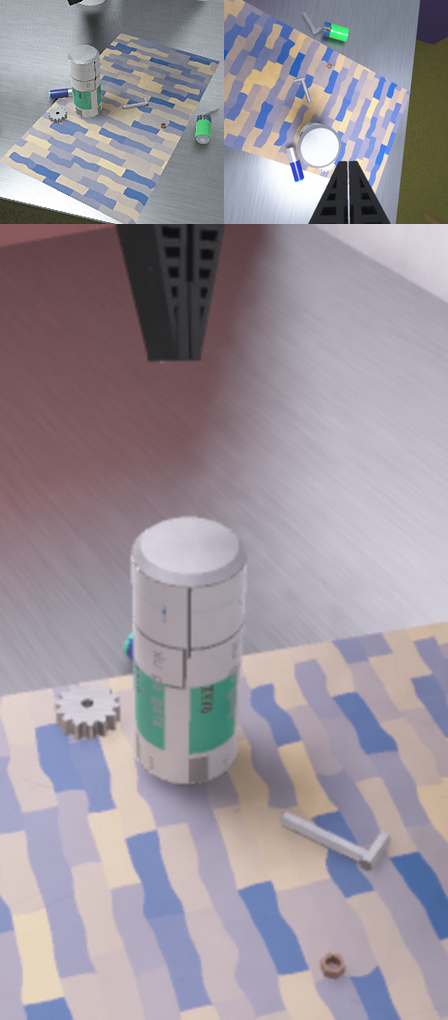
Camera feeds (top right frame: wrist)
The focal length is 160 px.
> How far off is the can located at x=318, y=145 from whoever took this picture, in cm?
18.9 centimetres
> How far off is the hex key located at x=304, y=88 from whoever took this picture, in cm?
31.5 centimetres
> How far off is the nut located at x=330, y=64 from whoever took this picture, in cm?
33.2 centimetres
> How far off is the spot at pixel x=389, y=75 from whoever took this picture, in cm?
36.2 centimetres
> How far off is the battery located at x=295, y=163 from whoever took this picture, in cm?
29.4 centimetres
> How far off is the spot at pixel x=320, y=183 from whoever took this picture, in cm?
32.0 centimetres
